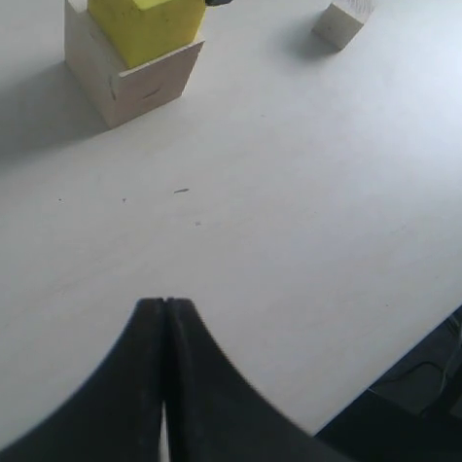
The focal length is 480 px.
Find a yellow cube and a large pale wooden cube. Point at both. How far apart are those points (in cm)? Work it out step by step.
Yellow cube: at (148, 26), depth: about 31.6 cm
Large pale wooden cube: at (124, 92), depth: about 37.2 cm
Offset in the image plane: about 3.7 cm
Depth offset = 37.2 - 31.6 = 5.6 cm
Distance = sqrt(offset in the image plane^2 + depth offset^2) = sqrt(3.7^2 + 5.6^2) = 6.7 cm
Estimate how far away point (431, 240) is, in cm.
44.8
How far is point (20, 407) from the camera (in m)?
0.335
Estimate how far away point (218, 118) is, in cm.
44.7
